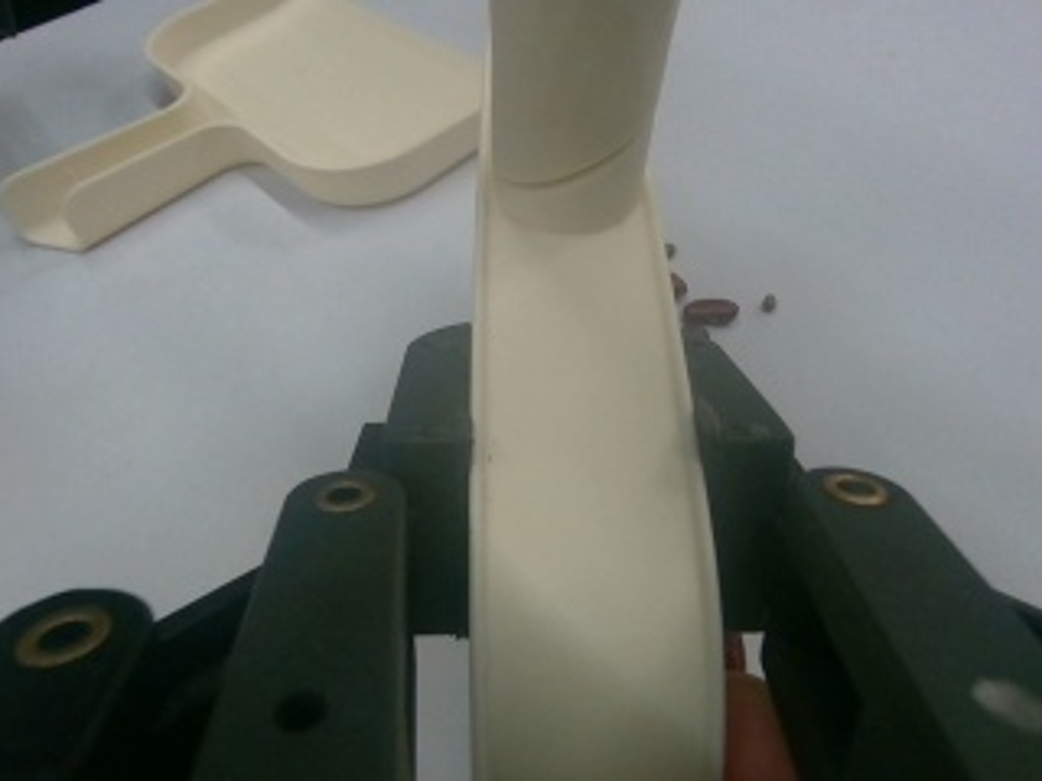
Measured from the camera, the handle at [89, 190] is 0.243 m away.
